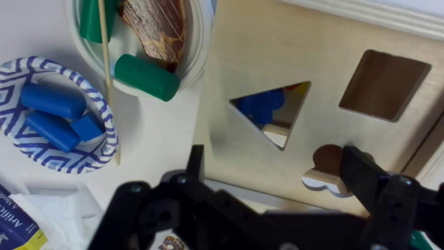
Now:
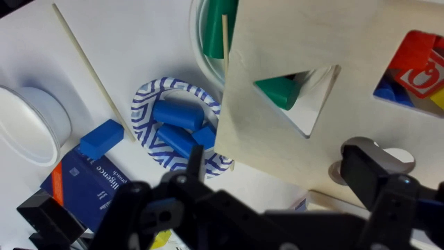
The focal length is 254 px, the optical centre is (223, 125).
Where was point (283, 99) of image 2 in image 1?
[160, 89]
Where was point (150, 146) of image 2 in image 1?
[16, 136]
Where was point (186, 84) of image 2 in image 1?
[59, 66]
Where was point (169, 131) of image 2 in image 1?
[42, 120]
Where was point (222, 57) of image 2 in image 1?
[100, 41]
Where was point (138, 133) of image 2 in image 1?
[0, 119]
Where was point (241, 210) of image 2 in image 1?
on the gripper
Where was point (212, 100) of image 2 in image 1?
[89, 86]
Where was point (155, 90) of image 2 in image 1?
[22, 70]
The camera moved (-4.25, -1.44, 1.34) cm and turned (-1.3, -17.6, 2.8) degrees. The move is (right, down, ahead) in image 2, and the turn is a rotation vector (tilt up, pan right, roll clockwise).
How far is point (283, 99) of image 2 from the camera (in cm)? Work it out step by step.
In image 1: (160, 89)
Lens distortion: small
Without the rotation = (160, 89) rotated by (1.3, 17.6, -2.8) degrees = (237, 85)
Disparity in x = 237 - 283 = -46 px
Pixels from centre = 237 - 223 = 14 px
Depth = (focal length * move right - pixels from centre * move ahead) / disparity = (254 * (-4.25) - 14 * 1.34) / (-46) = (-1079.5 - 18.76) / (-46) = -1098.26 / (-46) = 23.9 cm
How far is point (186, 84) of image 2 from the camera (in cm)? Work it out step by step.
In image 1: (59, 66)
Lens distortion: small
Without the rotation = (59, 66) rotated by (1.3, 17.6, -2.8) degrees = (151, 73)
Disparity in x = 151 - 186 = -35 px
Pixels from centre = 151 - 223 = -72 px
Depth = (focal length * move right - pixels from centre * move ahead) / disparity = (254 * (-4.25) - (-72) * 1.34) / (-35) = (-1079.5 - (-96.48)) / (-35) = -983.02 / (-35) = 28.1 cm
